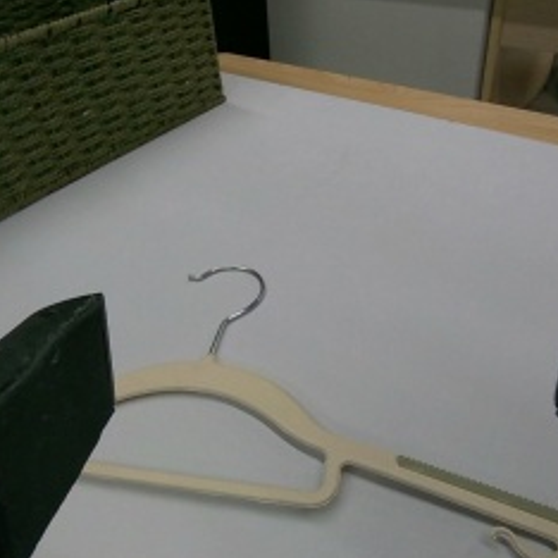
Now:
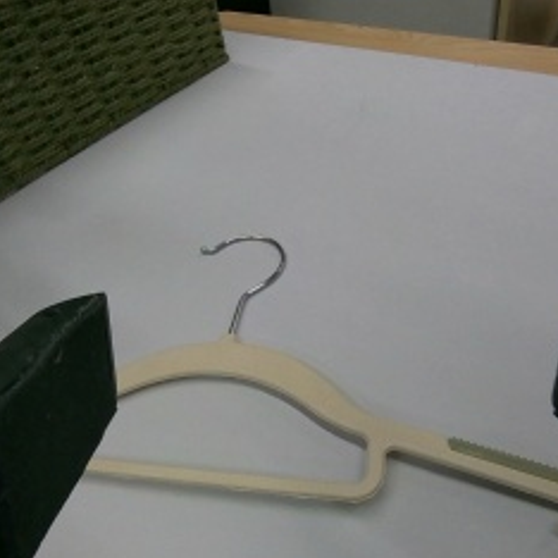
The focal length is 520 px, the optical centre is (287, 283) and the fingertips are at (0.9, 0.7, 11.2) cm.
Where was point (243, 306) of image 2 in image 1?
[224, 330]
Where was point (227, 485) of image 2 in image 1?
[198, 489]
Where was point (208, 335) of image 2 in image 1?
[190, 354]
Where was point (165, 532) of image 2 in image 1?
[139, 529]
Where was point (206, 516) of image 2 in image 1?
[176, 516]
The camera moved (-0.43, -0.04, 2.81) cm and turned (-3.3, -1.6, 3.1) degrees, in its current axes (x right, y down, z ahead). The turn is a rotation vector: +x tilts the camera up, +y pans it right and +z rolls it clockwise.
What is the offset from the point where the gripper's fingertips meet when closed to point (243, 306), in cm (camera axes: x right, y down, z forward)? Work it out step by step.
In image 1: (224, 330)
Lens distortion: small
With the camera's turn undone = (224, 330) rotated by (3.3, 1.6, -3.1) degrees = (241, 303)
Parallax in y = 303 - 306 = -3 px, too small to triangulate
Depth by eye ≈ 26.9 cm
Right of the camera = (x - centre x) * depth / focal length = (243 - 287) * 26.9 / 520 = -2.3 cm
Down from the camera = (y - centre y) * depth / focal length = (306 - 283) * 26.9 / 520 = 1.2 cm
Offset = (right, down, depth) - fingertips = (-2.3, 1.2, 26.9) - (0.9, 0.7, 11.2) = (-3.2, 0.5, 15.7) cm
Is that point where the fingertips would close? no
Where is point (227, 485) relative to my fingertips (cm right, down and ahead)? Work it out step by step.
In image 1: (198, 489)
Lens distortion: small
With the camera's turn undone = (198, 489) rotated by (3.3, 1.6, -3.1) degrees = (225, 458)
Parallax in y = 458 - 485 = -27 px
Pixels from centre = 458 - 283 = 175 px
Depth = (focal length * move down - pixels from centre * move ahead) / parallax = (520 * (-0.04) - 175 * 2.81) / (-27) = (-20.8 - 491.75) / (-27) = -512.55 / (-27) = 19.0 cm
Right of the camera = (x - centre x) * depth / focal length = (227 - 287) * 19.0 / 520 = -2.2 cm
Down from the camera = (y - centre y) * depth / focal length = (485 - 283) * 19.0 / 520 = 7.4 cm
Offset = (right, down, depth) - fingertips = (-2.2, 7.4, 19.0) - (0.9, 0.7, 11.2) = (-3.1, 6.7, 7.8) cm
Is that point where the fingertips would close? no
